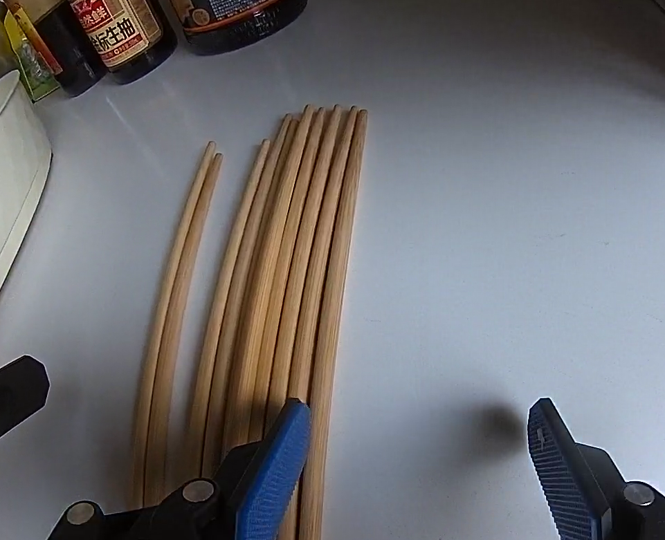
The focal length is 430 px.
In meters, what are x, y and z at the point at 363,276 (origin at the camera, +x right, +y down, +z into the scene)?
(0.011, 0.002, 0.155)

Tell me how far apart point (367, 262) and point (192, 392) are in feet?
0.273

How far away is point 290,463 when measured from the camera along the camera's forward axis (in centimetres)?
10.4

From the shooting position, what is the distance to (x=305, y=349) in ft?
0.470

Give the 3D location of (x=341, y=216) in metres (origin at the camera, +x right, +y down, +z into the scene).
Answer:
(0.003, -0.021, 0.168)

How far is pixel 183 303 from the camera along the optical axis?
0.563ft

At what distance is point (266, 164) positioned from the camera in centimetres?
19.5

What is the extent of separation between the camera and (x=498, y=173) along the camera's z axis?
16.3 cm

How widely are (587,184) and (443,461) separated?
124 mm

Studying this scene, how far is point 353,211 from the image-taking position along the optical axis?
17.2cm

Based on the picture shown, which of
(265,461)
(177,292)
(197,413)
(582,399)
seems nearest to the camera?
(265,461)

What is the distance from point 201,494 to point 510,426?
0.297 feet

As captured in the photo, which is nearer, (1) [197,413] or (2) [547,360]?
(2) [547,360]

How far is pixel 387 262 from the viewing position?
155 mm

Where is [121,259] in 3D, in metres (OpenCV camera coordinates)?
(-0.109, -0.007, 0.200)

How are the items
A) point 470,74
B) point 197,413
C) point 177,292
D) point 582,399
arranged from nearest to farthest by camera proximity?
1. point 582,399
2. point 197,413
3. point 177,292
4. point 470,74

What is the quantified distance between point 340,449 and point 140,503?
8.3cm

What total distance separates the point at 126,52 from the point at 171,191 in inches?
7.22

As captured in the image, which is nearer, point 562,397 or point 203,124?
point 562,397

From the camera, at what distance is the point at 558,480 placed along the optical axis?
0.079m

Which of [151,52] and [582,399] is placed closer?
[582,399]

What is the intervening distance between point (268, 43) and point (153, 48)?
0.366 ft

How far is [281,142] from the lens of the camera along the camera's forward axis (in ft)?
0.664
